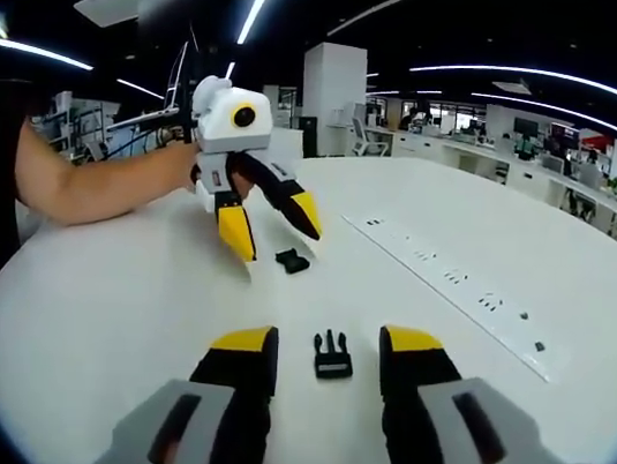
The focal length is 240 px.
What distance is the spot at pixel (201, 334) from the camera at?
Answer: About 13.7 cm.
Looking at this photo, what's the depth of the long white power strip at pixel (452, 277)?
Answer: About 18.6 cm.
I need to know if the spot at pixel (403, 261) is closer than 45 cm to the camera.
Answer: Yes.
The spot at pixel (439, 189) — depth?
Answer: About 44.2 cm.
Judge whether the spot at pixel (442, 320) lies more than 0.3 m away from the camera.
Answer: No.
